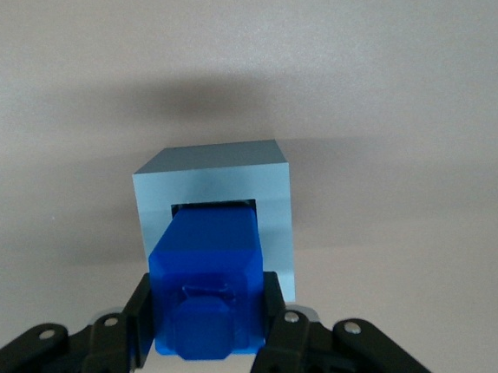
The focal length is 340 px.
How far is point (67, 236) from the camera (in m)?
0.286
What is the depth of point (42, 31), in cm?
24.8
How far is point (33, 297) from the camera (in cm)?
30.1
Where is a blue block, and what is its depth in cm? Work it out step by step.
Pixel: (206, 262)
Edges: (151, 286), (262, 280)
Span in pixels = √((262 - 151)² + (286 - 280)²) = 111 px
Real span ≈ 4.4 cm
Depth = focal length × real span / span in pixels = 340 × 4.4 / 111 = 13.5 cm
